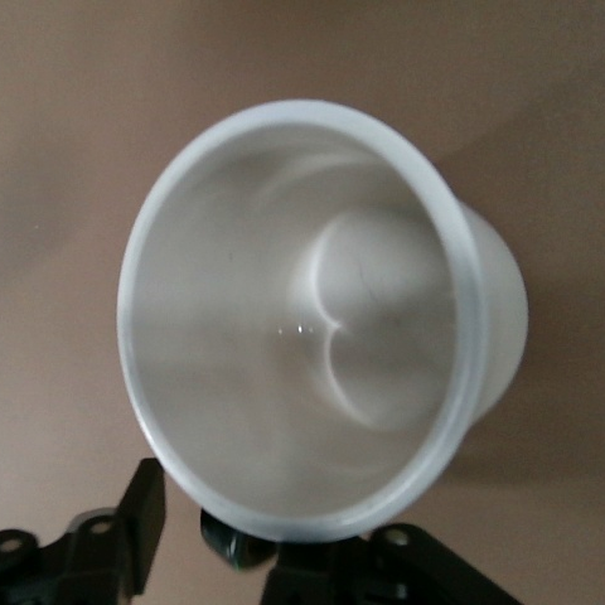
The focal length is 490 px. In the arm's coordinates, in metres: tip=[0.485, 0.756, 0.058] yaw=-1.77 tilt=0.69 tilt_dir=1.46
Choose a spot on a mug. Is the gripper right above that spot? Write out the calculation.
Mug: at (309, 316)
Where the gripper would land: (312, 423)
Offset right in the picture ≈ 0.011 m
Offset up in the picture ≈ 0.051 m
Picture right, in the arm's axes = (cos(yaw), sin(yaw)) = (cos(-1.77), sin(-1.77)) = (-0.198, -0.980)
Picture up, in the arm's axes = (-sin(yaw), cos(yaw)) = (0.980, -0.198)
Move = offset right × picture right + offset up × picture up = 0.011 × (-0.198, -0.980) + 0.051 × (0.980, -0.198) = (0.048, -0.021) m
Goal = tip + move = (0.485, 0.756) + (0.048, -0.021) = (0.533, 0.735) m
Distance to move = √(0.048² + (-0.021)²) = 0.052 m
Lined up (within 0.02 m)? 0.052 ≥ 0.02, so no
